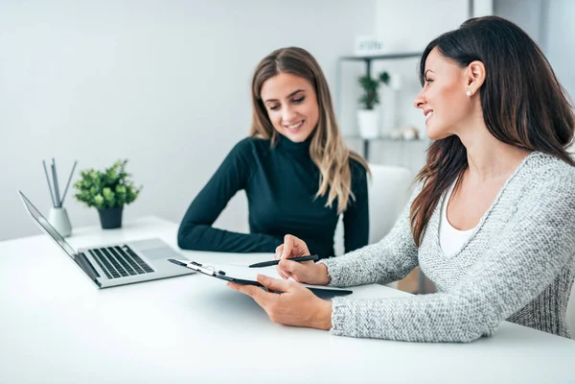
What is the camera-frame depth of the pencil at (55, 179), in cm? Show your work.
Opposite edges: (53, 158), (59, 207)
Actual size across the line of sight ~ 17.1 cm
Size in the image = sqrt((59 - 53)**2 + (207 - 158)**2) = 49 px
Focal length ~ 540 px
Depth = focal length * actual size / size in the image = 540 * 17.1 / 49 = 188.4 cm
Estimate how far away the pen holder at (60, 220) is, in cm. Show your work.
Opposite edges: (54, 207), (64, 237)
Actual size across the line of sight ~ 10.7 cm
Size in the image = sqrt((64 - 54)**2 + (237 - 207)**2) = 32 px
Depth = focal length * actual size / size in the image = 540 * 10.7 / 32 = 180.6 cm
